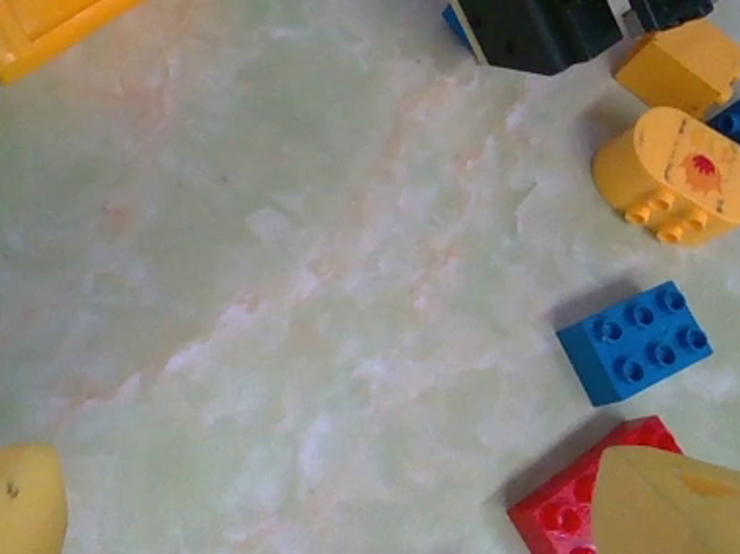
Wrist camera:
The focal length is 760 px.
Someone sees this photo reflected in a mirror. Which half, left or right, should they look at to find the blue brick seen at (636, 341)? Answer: Left
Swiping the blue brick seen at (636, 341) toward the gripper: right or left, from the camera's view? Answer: Left
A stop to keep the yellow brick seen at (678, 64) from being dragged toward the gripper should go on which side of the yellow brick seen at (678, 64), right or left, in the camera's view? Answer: Left
